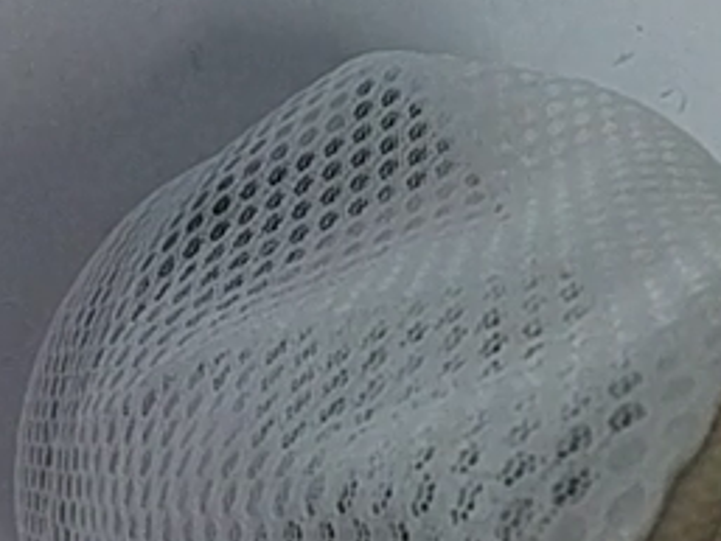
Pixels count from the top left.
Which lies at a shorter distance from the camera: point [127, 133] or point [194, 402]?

Going with point [194, 402].

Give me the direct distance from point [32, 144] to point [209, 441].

approx 96 millimetres

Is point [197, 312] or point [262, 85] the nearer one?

point [197, 312]

